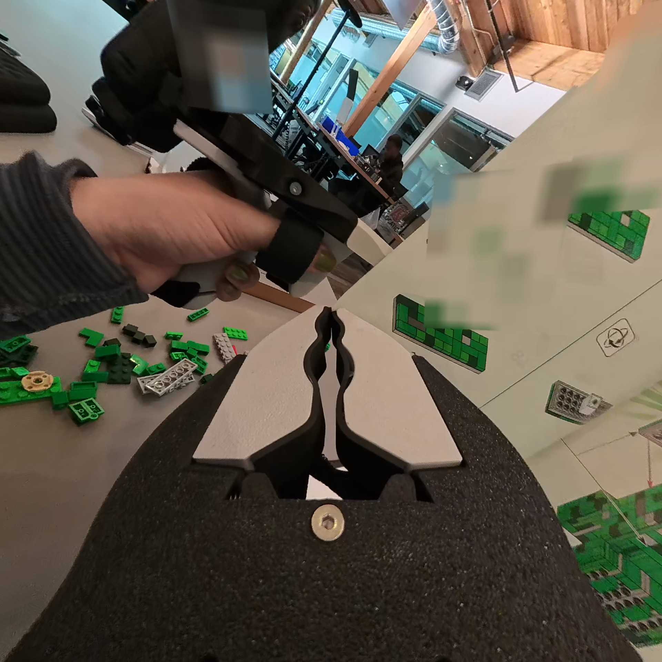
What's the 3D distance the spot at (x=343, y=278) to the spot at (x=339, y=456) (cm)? roughly 290.3 centimetres
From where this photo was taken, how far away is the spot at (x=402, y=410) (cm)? roughly 7.6 centimetres
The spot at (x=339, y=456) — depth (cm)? roughly 7.6 centimetres
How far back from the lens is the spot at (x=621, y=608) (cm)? roughly 14.9 centimetres
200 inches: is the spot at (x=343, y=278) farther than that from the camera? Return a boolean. false
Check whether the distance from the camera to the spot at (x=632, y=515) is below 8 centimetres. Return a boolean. false
